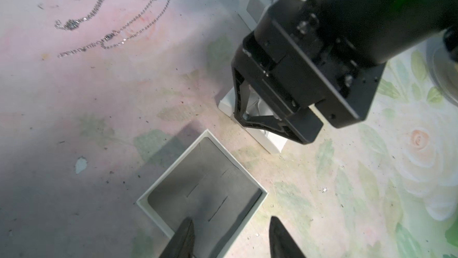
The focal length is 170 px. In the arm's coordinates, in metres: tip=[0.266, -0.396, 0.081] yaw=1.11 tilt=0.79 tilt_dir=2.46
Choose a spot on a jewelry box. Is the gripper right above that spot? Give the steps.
Jewelry box: pixel (235, 228)
Spot straight below the gripper: (219, 207)
Error right in the image ≈ 0.013 m
Error up in the image ≈ -0.013 m
Image right, in the arm's axes = (cos(yaw), sin(yaw)) = (cos(1.11), sin(1.11)) = (0.445, 0.896)
Image up, in the arm's axes = (-sin(yaw), cos(yaw)) = (-0.896, 0.445)
Move = error right × image right + error up × image up = 0.013 × (0.445, 0.896) + (-0.013) × (-0.896, 0.445) = (0.017, 0.006) m
Target = tip + move = (0.266, -0.396) + (0.017, 0.006) = (0.283, -0.390) m
Length of the move = √(0.017² + 0.006²) = 0.018 m
Lined up (within 0.02 m)? 0.018 < 0.02, so yes
